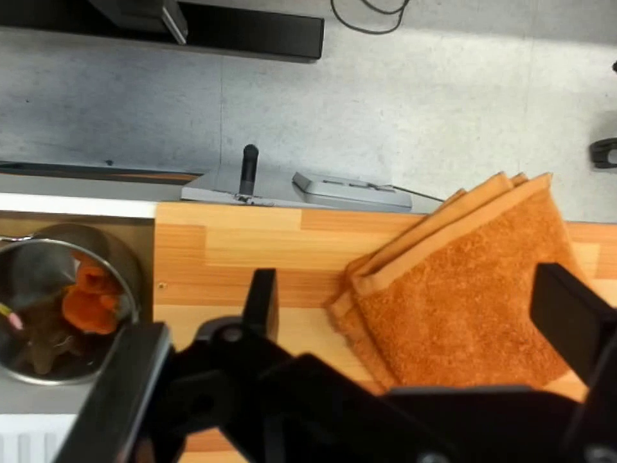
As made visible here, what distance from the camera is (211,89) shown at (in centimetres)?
90.9

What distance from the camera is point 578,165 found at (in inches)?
39.78

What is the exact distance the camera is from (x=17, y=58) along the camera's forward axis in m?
0.871

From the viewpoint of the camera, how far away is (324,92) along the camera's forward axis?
3.047 ft

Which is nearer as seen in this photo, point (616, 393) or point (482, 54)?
point (616, 393)

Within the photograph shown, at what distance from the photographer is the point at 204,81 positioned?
0.905 m

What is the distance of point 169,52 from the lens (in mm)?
890

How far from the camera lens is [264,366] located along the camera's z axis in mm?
102

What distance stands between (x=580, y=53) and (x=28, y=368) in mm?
1093

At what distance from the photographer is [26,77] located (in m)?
0.878

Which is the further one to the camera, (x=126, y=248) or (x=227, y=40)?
(x=227, y=40)

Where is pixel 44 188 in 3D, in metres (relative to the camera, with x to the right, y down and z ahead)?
(-0.199, -0.033, 0.367)

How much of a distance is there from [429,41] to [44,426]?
0.889m

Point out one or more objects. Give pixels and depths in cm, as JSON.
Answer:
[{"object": "orange towel", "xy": [467, 308], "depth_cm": 36.6}, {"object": "wooden counter", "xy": [229, 247], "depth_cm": 34.8}, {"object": "floor", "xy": [435, 116], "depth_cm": 96.0}]

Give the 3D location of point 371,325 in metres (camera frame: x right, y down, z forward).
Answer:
(0.048, 0.072, 0.356)

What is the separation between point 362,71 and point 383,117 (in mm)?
99

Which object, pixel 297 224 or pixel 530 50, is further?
pixel 530 50

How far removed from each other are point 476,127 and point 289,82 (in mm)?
399
